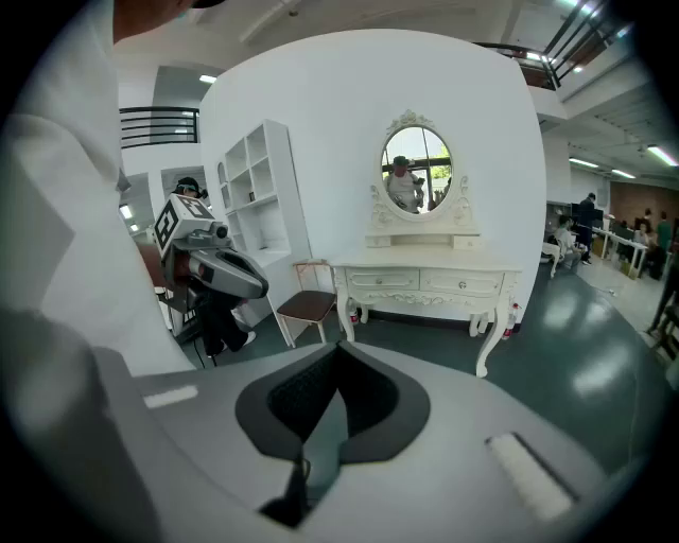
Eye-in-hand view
At what distance from the camera does the surface at (474, 181) appear?
(A) 170.3 cm (B) 79.0 cm
-> (B) 79.0 cm
What's the z-distance of the surface at (457, 250) from the camera?
(A) 17.9 cm (B) 82.8 cm (C) 49.7 cm (D) 29.9 cm
-> (B) 82.8 cm
The surface at (205, 165) — depth?
(A) 288.5 cm (B) 181.2 cm (C) 113.8 cm
-> (B) 181.2 cm
What's the range from the camera to the surface at (400, 164)?
(A) 192.1 cm (B) 96.5 cm
-> (B) 96.5 cm
Is the surface at (456, 190) further back in the scene than the surface at (362, 150)?
(A) No (B) Yes
-> (A) No
